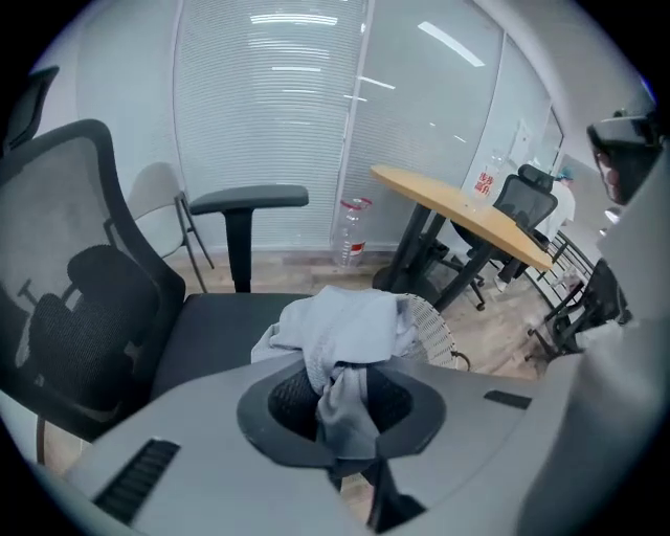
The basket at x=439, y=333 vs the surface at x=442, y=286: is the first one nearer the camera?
Yes

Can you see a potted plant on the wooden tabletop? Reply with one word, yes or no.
No

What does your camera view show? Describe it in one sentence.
A wide fisheye view of an office shows a grey cloth at the gripper in front of a black mesh office chair, with a wooden-topped table, a large clear plastic bottle, glass partitions and more chairs behind.

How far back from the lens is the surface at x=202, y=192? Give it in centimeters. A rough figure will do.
Approximately 85 cm

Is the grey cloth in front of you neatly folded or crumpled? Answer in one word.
Crumpled

